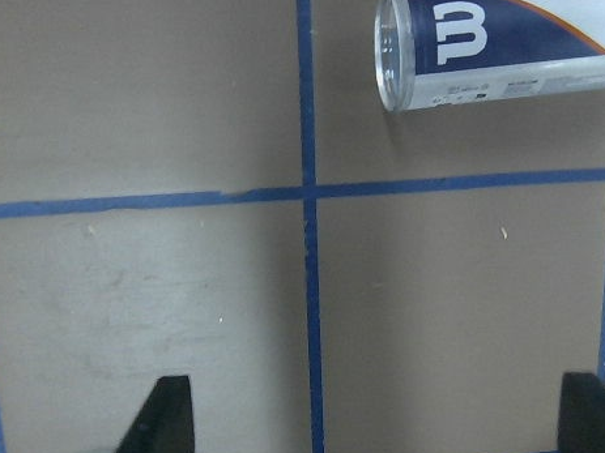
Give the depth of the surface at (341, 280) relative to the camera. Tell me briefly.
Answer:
Close to 46.3 centimeters.
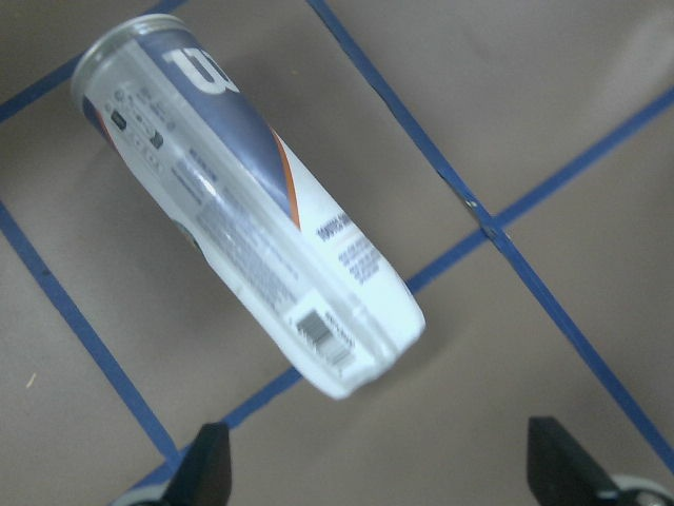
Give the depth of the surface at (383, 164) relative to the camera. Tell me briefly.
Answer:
Close to 31.3 centimeters.
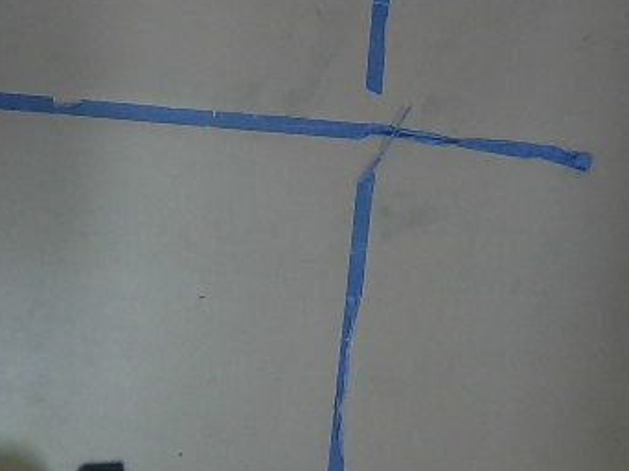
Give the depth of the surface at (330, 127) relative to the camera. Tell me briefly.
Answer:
Close to 50.5 centimeters.
